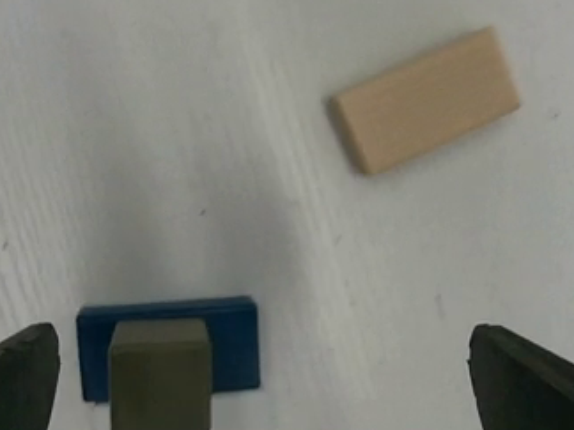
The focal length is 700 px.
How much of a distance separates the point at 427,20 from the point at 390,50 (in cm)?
1.6

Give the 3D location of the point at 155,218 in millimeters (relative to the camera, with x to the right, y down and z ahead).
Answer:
(-44, 1, 230)

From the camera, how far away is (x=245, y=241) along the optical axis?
23.6 centimetres

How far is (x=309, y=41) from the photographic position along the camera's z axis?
23.1 centimetres

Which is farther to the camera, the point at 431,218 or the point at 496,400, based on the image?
the point at 431,218

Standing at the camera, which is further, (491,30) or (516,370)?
(491,30)

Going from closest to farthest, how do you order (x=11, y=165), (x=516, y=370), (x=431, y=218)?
1. (x=516, y=370)
2. (x=11, y=165)
3. (x=431, y=218)

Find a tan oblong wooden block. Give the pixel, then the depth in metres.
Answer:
[426, 99], 0.228 metres

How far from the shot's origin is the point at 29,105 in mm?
219

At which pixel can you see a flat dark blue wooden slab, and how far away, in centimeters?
(229, 333), 22.5 centimeters

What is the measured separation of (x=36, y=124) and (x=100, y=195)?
3.0 centimetres

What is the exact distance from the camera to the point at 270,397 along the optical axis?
0.799 feet

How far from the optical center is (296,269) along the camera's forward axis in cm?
24.0

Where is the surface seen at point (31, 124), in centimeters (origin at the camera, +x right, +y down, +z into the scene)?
(-8.1, -2.8, 22.0)

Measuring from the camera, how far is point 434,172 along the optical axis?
0.245 m

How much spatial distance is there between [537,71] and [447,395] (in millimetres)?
120

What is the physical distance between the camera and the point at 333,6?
0.756ft

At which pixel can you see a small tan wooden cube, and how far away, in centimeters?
(162,379), 19.3 centimeters

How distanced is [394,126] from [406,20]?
0.123 feet

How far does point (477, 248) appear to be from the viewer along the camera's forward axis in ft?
0.822
